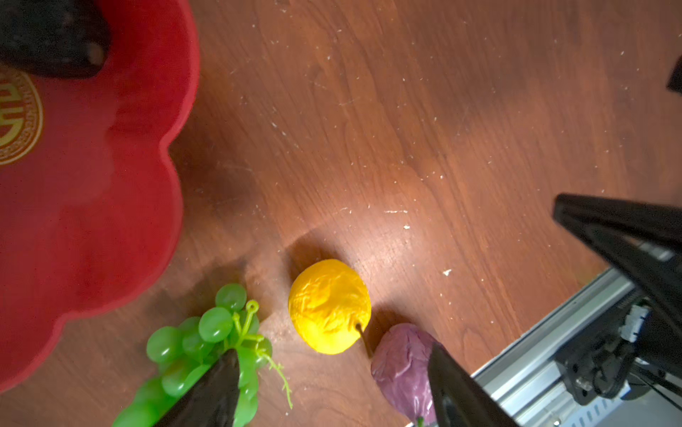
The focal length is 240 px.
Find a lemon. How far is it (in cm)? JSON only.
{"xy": [330, 304], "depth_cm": 14.0}
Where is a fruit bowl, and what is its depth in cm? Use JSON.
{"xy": [91, 198], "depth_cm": 14.7}
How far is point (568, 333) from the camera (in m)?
0.246
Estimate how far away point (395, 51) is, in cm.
17.2
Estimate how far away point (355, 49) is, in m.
0.166
